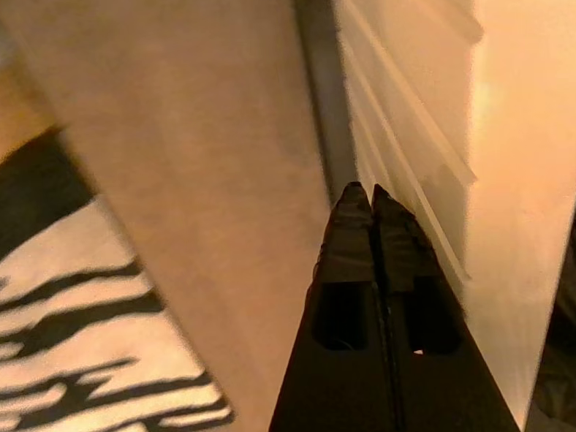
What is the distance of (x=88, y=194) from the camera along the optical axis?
1.766ft

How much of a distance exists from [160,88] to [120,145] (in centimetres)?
7.8

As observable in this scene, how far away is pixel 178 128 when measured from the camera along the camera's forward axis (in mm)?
504

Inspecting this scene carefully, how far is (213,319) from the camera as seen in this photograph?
682mm

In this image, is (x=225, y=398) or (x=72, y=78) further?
(x=225, y=398)

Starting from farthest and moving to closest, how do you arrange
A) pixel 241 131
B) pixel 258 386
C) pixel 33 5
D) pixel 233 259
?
pixel 258 386
pixel 233 259
pixel 241 131
pixel 33 5

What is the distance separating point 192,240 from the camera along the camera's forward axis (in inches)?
23.38

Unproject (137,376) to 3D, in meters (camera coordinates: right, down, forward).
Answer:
(-0.230, 0.247, 0.731)

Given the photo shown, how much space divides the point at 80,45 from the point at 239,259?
0.995ft

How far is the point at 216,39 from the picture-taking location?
1.489 feet

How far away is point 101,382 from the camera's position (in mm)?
731

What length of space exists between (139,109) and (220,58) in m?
0.097

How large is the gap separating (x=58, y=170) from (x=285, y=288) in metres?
0.318

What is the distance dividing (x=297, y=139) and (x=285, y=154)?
0.023m

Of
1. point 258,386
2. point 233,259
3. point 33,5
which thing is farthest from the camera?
point 258,386

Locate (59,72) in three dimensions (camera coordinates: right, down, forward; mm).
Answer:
(-212, -134, 458)

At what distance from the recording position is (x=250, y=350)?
0.732 metres

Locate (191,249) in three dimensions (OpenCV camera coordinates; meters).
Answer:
(-0.121, 0.043, 0.603)

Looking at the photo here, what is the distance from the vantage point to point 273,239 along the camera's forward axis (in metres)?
0.608

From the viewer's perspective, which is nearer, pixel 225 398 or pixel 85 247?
pixel 85 247

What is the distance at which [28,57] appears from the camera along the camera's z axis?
0.448 metres

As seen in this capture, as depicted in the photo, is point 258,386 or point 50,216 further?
point 258,386

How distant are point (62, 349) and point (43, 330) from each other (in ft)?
0.147
